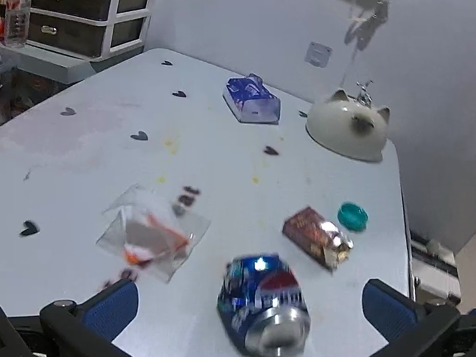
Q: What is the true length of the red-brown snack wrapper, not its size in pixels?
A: The length of the red-brown snack wrapper is about 3.7 inches.
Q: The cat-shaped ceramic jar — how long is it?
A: The estimated length of the cat-shaped ceramic jar is 6.8 inches.
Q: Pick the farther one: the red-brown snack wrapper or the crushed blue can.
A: Of the pair the red-brown snack wrapper and the crushed blue can, the one farther out is the red-brown snack wrapper.
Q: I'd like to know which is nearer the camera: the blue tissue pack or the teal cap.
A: Between the blue tissue pack and the teal cap, the one that comes first in depth is the teal cap.
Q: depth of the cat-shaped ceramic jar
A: From the lens, the cat-shaped ceramic jar is about 25.5 inches away.
